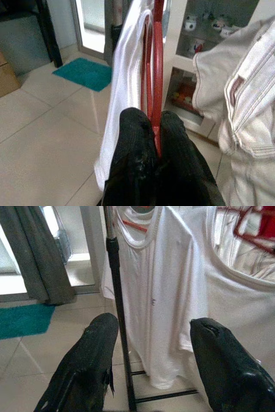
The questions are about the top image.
[INFO] the spot at (x=241, y=110) vs the spot at (x=174, y=118) nearer: the spot at (x=174, y=118)
[INFO] the spot at (x=244, y=155) depth from viewpoint: 29.8 centimetres
[INFO] which nearer the spot at (x=123, y=126) vs the spot at (x=74, y=185): the spot at (x=123, y=126)
[INFO] lens-to-spot at (x=238, y=156) distance: 30.8 centimetres
[INFO] measured depth of the spot at (x=134, y=49): 15.8 centimetres
[INFO] the spot at (x=241, y=110) ↔ the spot at (x=174, y=118) distance: 25.4 centimetres
[INFO] real distance the spot at (x=244, y=155) to the spot at (x=74, y=185): 77.6 centimetres
